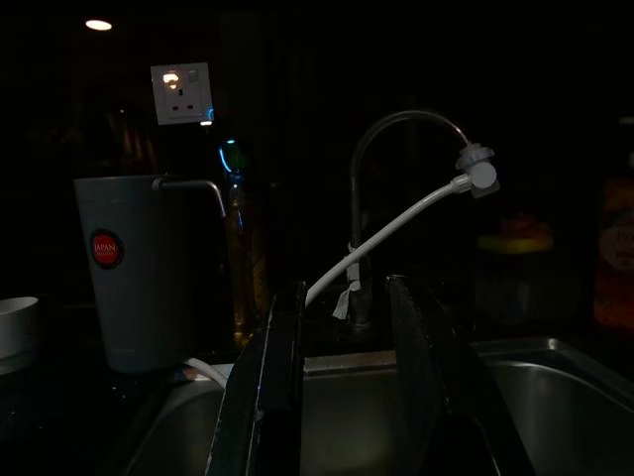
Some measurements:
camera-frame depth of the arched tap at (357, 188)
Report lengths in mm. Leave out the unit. 515
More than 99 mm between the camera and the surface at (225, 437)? no
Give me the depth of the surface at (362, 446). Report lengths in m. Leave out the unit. 0.462
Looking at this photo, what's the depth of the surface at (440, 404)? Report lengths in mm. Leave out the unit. 66
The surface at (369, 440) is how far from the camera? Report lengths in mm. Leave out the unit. 463
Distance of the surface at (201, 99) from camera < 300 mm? no
